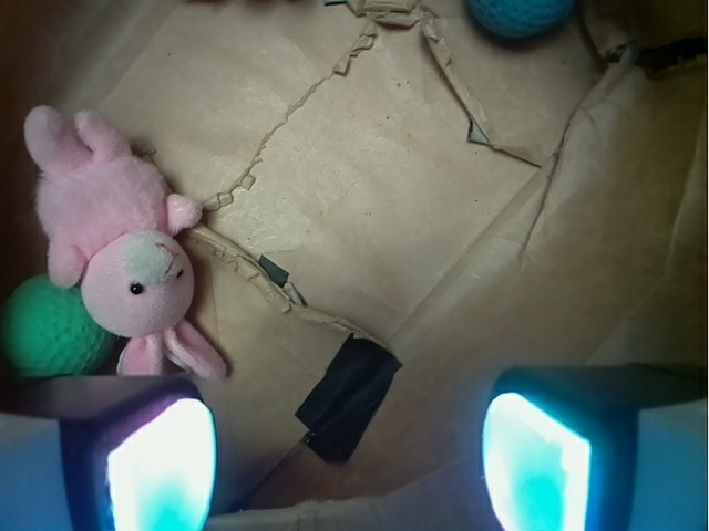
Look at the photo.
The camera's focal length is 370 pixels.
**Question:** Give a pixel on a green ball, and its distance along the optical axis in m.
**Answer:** (50, 328), 0.115 m

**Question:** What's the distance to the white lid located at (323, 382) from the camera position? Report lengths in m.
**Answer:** This photo doesn't show any white lid.

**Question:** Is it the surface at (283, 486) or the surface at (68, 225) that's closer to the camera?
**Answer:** Should be the surface at (68, 225).

